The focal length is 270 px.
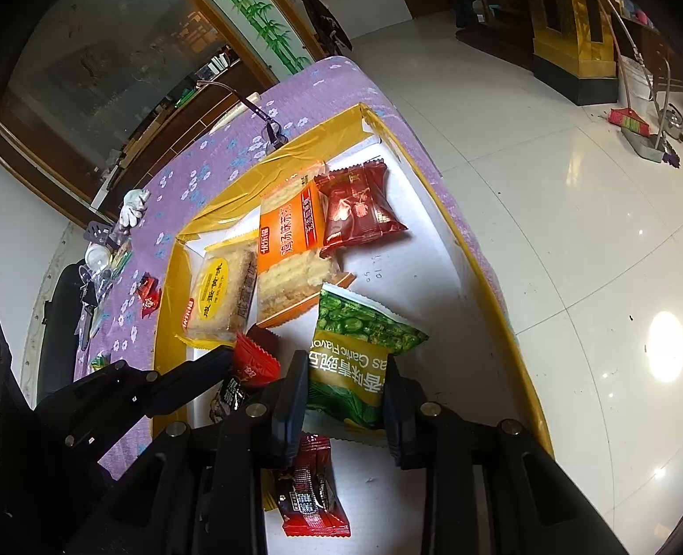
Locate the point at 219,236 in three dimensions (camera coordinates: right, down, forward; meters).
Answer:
(-0.126, -0.043, 0.259)

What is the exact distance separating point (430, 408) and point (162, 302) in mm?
236

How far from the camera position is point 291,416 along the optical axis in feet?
0.248

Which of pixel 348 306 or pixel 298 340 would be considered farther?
pixel 298 340

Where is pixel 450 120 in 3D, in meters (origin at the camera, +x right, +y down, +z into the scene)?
(0.625, -0.910, 1.284)

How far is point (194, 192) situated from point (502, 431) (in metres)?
0.492

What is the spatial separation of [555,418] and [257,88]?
5.468ft

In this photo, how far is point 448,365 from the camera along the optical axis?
11.5cm

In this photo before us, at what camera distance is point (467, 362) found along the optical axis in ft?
0.362

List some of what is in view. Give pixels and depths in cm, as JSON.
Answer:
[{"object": "green garlic pea packet", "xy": [361, 355], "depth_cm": 10.3}]

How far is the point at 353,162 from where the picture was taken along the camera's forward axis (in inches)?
8.32

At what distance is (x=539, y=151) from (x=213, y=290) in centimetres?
145.1

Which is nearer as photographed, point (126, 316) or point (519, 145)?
point (126, 316)

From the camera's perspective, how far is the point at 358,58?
2.354m

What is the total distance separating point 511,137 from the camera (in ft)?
3.480

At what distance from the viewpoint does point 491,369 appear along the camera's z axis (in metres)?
0.103

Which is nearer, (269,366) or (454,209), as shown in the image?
(269,366)

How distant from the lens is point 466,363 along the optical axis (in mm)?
111
